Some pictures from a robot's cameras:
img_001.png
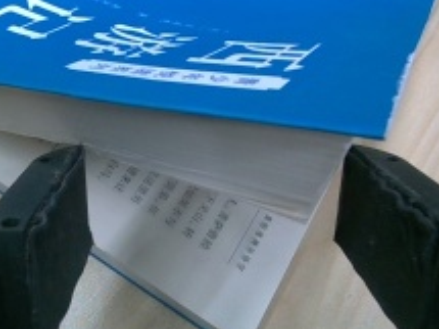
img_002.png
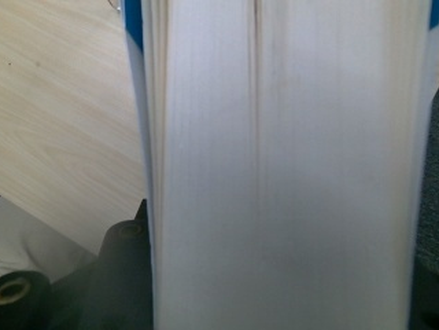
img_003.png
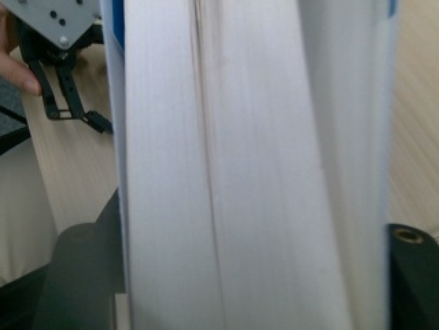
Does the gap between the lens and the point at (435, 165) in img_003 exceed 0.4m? No
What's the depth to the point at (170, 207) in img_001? 0.157m
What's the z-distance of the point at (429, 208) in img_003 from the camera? 0.282m
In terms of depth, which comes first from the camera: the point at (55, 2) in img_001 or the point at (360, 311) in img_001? The point at (55, 2) in img_001
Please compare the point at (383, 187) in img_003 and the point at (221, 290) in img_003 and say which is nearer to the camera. The point at (221, 290) in img_003
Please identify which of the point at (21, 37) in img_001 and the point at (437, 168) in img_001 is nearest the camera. The point at (21, 37) in img_001
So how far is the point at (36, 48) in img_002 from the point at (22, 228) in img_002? 0.233m
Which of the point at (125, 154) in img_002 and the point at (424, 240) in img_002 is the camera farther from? The point at (424, 240) in img_002
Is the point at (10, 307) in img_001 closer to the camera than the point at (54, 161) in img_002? Yes
